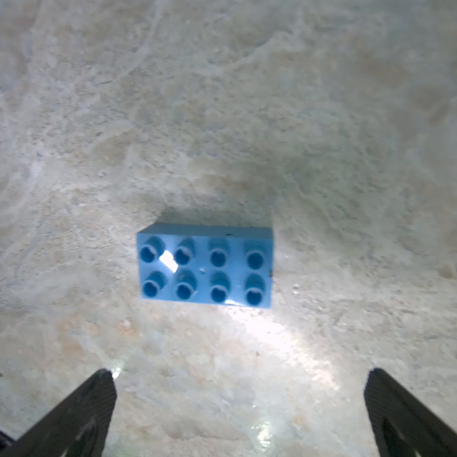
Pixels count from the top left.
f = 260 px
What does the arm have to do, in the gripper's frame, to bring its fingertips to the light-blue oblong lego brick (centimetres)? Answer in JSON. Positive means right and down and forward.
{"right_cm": -1.5, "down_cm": -2.2, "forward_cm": 3.7}
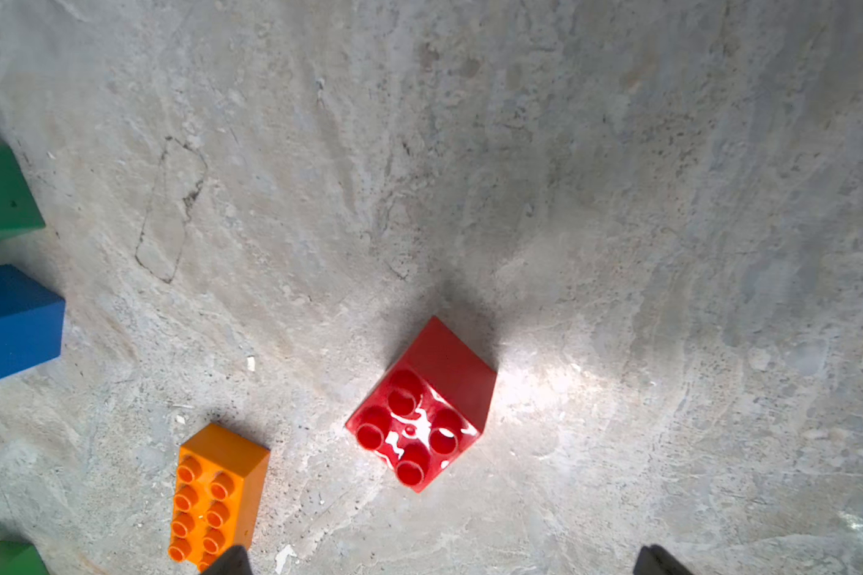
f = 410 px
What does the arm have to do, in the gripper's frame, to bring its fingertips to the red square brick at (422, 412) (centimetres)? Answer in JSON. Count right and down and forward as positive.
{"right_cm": -0.6, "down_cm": -1.1, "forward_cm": 4.1}
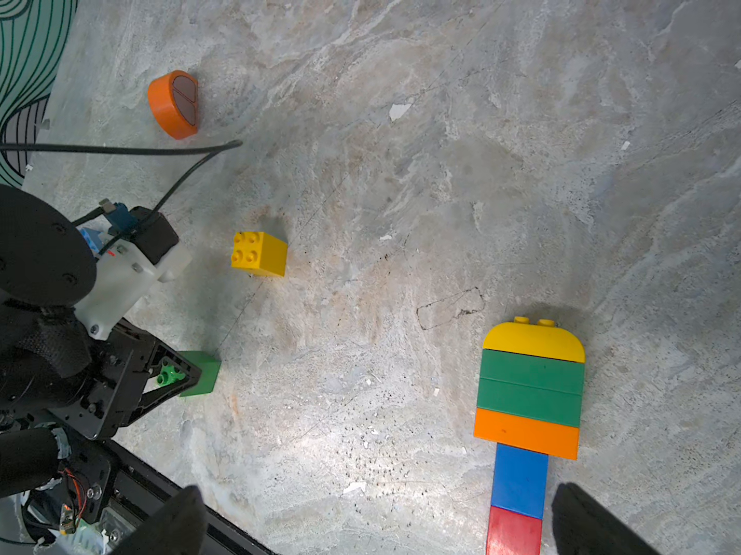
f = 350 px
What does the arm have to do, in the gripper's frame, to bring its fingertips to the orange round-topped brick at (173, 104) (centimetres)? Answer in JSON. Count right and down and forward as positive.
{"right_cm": -22.4, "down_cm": -10.2, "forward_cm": 37.3}
